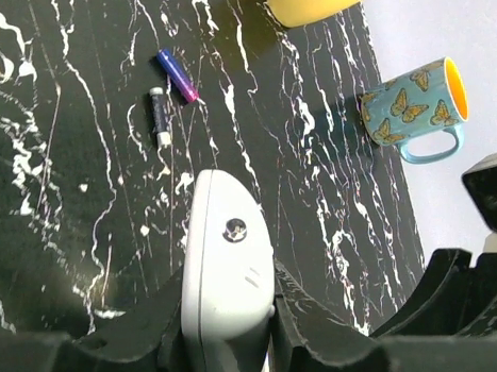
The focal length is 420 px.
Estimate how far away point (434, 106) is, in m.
0.507
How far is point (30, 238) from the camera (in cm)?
22.1
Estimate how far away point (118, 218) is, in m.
0.263
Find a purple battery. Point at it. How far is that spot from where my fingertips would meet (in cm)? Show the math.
Where the fingertips would meet: at (233, 270), depth ~ 14.9 cm
Purple battery: at (171, 68), depth ~ 31.0 cm
Forward = object depth - fingertip depth = 31.0 - 14.9 = 16.1 cm
Right of the fingertips ~ -4.8 cm
Down from the fingertips ~ -13.0 cm
Straight-line distance = sqrt(forward**2 + right**2 + down**2) = sqrt(16.1**2 + (-4.8)**2 + (-13.0)**2) = 21.2 cm
